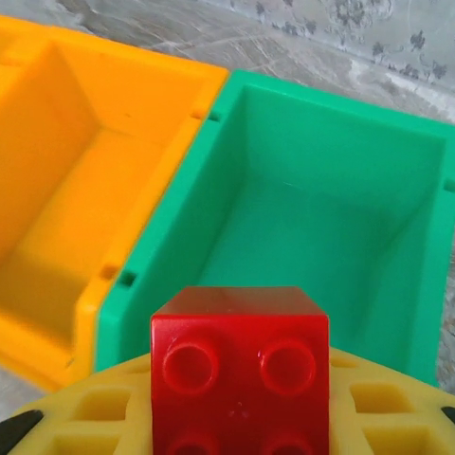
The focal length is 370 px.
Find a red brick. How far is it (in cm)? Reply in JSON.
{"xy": [239, 364], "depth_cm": 6.0}
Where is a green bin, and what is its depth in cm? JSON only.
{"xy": [348, 161], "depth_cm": 20.4}
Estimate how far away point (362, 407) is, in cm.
7.0
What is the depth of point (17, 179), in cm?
22.3
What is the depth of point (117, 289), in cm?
14.4
